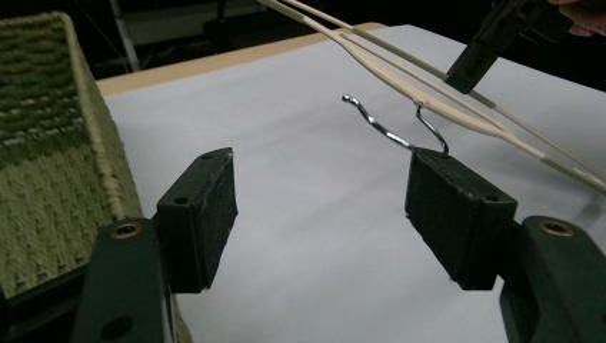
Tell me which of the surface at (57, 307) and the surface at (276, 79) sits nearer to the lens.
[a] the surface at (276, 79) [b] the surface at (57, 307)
b
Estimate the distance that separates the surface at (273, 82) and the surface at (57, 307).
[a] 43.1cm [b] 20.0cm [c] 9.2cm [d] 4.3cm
a
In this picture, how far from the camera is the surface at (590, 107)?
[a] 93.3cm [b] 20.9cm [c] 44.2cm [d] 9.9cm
c
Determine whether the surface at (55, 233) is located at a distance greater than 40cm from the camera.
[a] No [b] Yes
a
